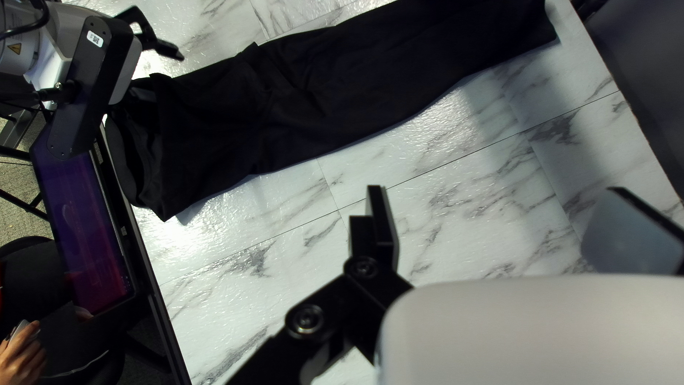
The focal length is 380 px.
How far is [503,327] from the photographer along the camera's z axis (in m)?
0.070

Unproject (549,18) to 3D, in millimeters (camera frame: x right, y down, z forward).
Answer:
(342, -275, 587)

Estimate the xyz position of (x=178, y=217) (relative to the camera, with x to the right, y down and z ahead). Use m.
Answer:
(-0.243, 0.036, 0.598)

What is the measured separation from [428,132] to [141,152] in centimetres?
45.9

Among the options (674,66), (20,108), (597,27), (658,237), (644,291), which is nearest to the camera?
(644,291)

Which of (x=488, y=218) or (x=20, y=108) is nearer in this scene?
(x=488, y=218)

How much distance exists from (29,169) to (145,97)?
133.7 cm

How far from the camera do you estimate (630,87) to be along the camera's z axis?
0.566 m

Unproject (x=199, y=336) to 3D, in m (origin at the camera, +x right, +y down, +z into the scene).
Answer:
(-0.202, 0.217, 0.574)

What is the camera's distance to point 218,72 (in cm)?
60.8

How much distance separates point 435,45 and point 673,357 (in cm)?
59.2

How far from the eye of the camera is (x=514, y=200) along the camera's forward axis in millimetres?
560

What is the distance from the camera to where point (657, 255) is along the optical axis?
11.6 cm

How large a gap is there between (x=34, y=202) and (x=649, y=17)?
1.832 metres

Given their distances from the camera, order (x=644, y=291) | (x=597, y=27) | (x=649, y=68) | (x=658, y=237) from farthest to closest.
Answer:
(x=597, y=27), (x=649, y=68), (x=658, y=237), (x=644, y=291)

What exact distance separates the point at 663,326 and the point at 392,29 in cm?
60.4

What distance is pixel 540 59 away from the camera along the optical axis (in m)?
0.581

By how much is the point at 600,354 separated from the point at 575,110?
2.029ft

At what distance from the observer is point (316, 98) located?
1.934 feet

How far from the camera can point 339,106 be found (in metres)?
0.586

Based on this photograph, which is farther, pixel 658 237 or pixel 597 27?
pixel 597 27

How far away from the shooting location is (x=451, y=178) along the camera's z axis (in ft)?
1.877

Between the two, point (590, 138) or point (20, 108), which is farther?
point (20, 108)
